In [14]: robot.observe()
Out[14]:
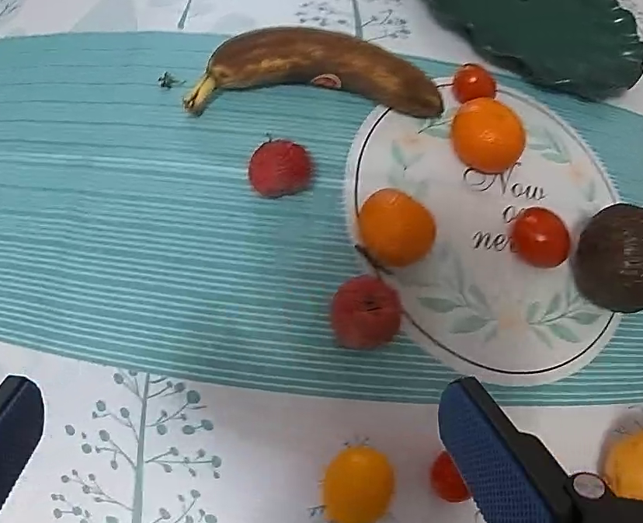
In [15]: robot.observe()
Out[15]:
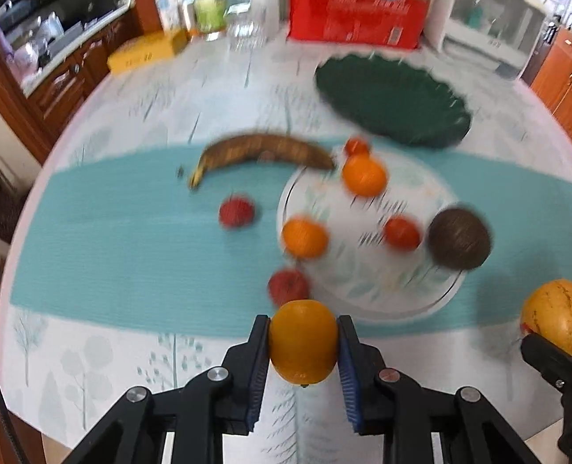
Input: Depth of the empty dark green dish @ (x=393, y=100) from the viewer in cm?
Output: 34.5 centimetres
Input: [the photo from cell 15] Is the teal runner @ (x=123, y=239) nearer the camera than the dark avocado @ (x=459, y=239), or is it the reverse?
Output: the dark avocado
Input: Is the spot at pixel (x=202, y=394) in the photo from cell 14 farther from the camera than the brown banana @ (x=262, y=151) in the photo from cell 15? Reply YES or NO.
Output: NO
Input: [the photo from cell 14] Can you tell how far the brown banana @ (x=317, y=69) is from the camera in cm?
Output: 26.9 centimetres
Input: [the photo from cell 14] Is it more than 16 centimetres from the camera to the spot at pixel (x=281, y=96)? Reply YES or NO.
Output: YES
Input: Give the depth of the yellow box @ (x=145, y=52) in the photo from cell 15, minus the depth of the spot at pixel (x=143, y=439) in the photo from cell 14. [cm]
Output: 24.9 centimetres
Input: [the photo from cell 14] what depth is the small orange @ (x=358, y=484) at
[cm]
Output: 18.6 centimetres
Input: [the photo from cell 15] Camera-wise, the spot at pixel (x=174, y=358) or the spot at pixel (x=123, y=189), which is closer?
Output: the spot at pixel (x=174, y=358)
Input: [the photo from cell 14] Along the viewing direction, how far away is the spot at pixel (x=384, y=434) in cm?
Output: 22.2 centimetres
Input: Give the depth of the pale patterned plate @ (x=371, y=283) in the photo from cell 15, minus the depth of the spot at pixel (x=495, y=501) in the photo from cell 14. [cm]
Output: 13.7 centimetres
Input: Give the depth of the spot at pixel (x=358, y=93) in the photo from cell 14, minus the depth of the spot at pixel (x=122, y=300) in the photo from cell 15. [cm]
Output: 7.0 centimetres
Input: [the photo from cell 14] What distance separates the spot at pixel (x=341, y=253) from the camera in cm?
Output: 25.2 centimetres
